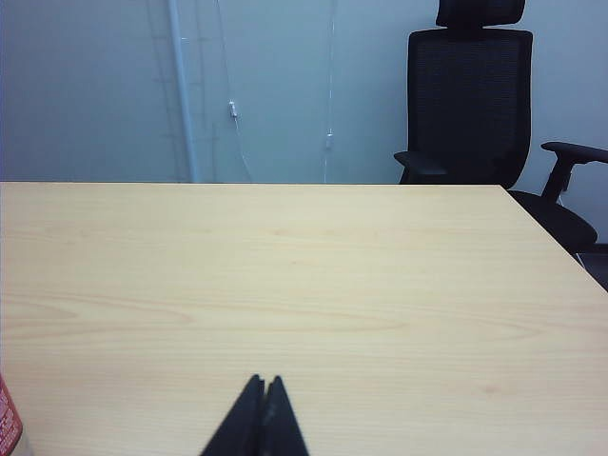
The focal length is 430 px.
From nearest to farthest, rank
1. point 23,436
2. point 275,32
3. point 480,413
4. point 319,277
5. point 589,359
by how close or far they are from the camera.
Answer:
point 23,436 < point 480,413 < point 589,359 < point 319,277 < point 275,32

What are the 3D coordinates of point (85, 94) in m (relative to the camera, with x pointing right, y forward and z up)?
(-0.926, 1.849, 0.564)

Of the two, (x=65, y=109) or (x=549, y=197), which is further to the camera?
(x=65, y=109)

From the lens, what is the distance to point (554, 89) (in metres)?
1.655

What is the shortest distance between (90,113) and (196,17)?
2.041ft

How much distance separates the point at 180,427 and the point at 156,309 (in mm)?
145

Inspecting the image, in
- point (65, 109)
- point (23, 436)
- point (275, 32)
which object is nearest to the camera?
point (23, 436)

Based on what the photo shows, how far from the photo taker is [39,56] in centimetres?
178.8

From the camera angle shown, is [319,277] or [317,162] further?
[317,162]

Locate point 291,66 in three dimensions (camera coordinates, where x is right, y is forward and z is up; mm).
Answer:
(-50, 1759, 657)

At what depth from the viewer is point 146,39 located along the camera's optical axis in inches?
68.96

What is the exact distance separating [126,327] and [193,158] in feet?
5.386

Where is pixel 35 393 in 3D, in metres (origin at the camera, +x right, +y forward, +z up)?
(-0.197, 0.320, -0.121)

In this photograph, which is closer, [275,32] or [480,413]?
[480,413]

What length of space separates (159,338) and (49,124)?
6.230 ft

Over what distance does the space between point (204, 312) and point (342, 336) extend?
0.131m

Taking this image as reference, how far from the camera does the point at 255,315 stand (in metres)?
0.399

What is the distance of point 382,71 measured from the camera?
1742mm

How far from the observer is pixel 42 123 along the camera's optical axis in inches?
74.93

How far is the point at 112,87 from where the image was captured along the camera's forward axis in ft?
6.017

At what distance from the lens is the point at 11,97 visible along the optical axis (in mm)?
1859

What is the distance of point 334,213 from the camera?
2.002 ft

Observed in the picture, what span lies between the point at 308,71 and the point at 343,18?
23.7cm
